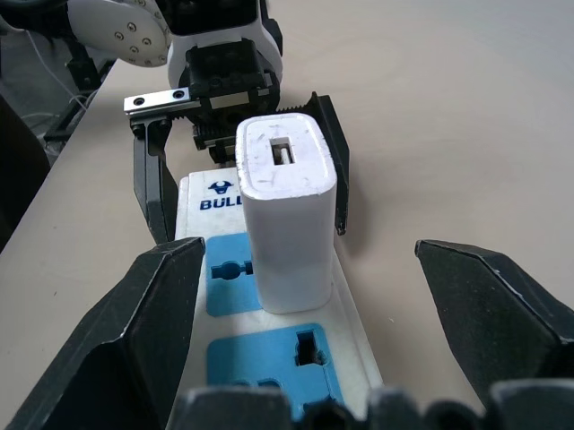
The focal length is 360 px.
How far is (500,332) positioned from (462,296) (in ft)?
0.04

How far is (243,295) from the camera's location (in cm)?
11.5

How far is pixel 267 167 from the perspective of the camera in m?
0.09

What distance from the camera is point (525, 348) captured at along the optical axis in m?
0.06

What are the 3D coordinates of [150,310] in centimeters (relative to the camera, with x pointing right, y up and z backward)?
(-2.4, -1.7, -6.4)

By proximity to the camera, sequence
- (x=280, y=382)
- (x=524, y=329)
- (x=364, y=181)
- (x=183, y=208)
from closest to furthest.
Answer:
(x=524, y=329) < (x=280, y=382) < (x=183, y=208) < (x=364, y=181)

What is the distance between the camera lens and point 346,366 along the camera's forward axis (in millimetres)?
99

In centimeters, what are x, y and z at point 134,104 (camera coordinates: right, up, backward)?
(-7.1, 5.3, -16.8)

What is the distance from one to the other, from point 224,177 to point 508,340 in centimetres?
12.0

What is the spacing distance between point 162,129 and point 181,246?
101mm

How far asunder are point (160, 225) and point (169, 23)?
89 millimetres

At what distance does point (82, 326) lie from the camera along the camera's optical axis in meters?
0.06

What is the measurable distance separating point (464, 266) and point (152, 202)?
0.390ft

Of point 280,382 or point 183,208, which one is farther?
point 183,208

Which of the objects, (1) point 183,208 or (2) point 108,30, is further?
(2) point 108,30

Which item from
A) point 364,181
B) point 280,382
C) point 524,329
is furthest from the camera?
point 364,181

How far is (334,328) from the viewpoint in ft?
0.35

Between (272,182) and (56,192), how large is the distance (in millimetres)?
196

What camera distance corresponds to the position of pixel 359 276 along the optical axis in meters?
0.15

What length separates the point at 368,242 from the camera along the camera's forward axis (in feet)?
0.56

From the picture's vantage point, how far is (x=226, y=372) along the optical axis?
0.305ft

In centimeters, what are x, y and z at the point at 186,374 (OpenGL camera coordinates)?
(-2.5, -4.1, -9.1)

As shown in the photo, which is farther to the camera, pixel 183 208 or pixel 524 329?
pixel 183 208
